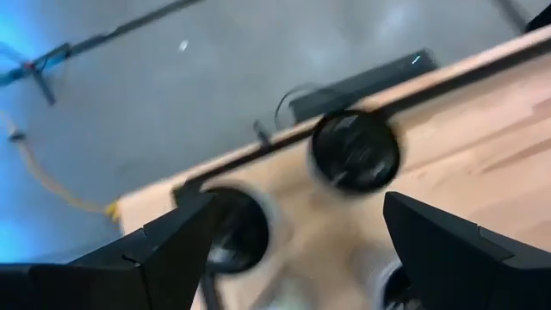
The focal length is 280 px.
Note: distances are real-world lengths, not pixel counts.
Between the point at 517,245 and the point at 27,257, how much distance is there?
2.004 meters

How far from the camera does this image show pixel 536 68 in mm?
453

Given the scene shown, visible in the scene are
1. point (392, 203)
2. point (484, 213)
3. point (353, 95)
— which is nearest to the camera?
point (392, 203)

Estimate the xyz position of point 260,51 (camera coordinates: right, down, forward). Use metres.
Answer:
(-0.092, -0.583, 1.528)

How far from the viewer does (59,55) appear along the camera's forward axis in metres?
1.714

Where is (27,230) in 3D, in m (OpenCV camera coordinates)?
(-1.337, 0.391, 1.479)

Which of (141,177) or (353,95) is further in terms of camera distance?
(141,177)

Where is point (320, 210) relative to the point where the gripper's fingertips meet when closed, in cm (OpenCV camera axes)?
(6.0, 6.7, 34.1)

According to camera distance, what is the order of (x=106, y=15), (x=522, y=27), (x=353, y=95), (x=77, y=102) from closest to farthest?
(x=353, y=95) < (x=522, y=27) < (x=77, y=102) < (x=106, y=15)

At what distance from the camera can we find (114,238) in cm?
140.8

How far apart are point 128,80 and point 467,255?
1.845 m

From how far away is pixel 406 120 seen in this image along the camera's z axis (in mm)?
464

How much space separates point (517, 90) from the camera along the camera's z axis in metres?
0.450

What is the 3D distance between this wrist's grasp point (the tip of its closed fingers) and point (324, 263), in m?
0.360

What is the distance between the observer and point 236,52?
5.074ft

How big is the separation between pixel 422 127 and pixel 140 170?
140.2 cm

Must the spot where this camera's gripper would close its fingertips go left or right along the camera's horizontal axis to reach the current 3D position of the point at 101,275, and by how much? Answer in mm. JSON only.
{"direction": "left", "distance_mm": 40}

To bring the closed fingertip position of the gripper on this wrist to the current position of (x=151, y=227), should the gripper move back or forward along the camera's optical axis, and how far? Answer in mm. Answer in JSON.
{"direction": "back", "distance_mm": 35}

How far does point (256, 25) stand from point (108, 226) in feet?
4.396

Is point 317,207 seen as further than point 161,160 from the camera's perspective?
No

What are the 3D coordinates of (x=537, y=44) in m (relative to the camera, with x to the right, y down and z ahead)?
(0.426, -0.185, 0.452)

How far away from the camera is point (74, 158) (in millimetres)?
1537

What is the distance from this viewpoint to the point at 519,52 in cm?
45.3

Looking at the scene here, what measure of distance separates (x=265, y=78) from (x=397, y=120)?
111.5cm

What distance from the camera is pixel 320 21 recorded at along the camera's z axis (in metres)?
1.518

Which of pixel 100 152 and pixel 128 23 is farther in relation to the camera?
pixel 128 23

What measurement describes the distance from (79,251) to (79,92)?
90.3 cm
